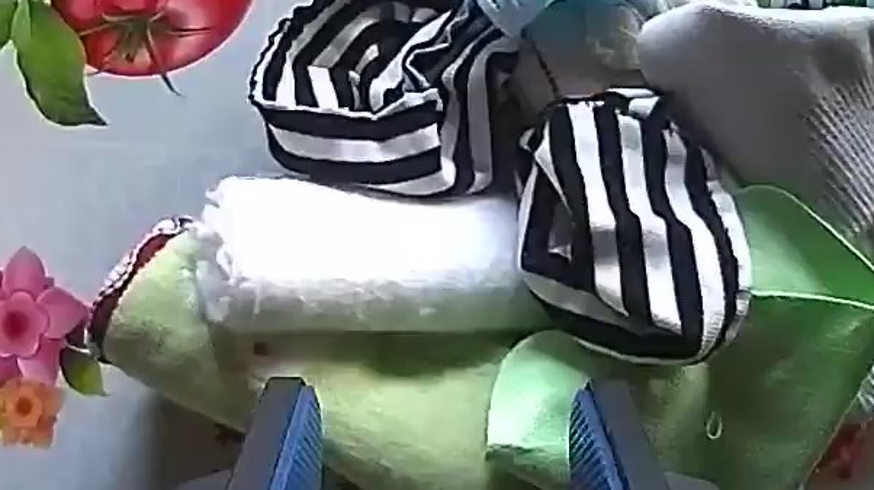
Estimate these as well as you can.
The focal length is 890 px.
Someone wants to drag the grey glove to the white towel near 357,266. Do they drag it right or left in the picture?
left
Based on the image, is the white towel near 357,266 more than 0.05 meters across? Answer yes or no.
No.
Up or down in the image: which way must the white towel near 357,266 move to reach the grey glove?
up
